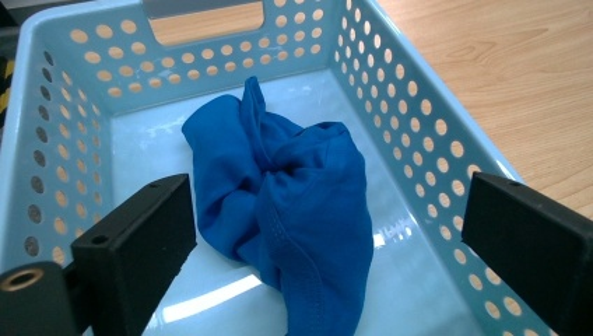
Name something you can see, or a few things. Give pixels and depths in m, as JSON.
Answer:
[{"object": "basket", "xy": [435, 133], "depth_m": 0.169}, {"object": "cloth", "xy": [286, 210], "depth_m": 0.128}]

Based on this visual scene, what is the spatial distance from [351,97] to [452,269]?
14.7cm

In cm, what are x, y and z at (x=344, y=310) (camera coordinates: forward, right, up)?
(14.6, 2.3, -6.8)

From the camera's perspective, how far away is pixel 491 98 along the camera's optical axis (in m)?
0.271

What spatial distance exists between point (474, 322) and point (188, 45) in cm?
26.0

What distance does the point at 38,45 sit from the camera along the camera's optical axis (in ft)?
0.572

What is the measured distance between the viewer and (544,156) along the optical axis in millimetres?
242

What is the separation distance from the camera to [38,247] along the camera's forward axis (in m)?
0.127

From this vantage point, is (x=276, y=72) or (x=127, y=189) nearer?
(x=127, y=189)

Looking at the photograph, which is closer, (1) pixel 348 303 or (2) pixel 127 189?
(1) pixel 348 303

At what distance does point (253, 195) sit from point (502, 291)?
136 millimetres

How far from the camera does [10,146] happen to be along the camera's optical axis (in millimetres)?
132

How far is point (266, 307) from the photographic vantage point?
178 mm

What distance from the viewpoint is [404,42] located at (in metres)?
0.178

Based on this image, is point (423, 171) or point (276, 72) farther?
point (276, 72)

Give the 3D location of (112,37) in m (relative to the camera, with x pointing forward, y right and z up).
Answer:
(0.199, -0.122, 0.086)

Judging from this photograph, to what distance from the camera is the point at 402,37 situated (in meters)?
0.180

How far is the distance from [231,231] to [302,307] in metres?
0.056
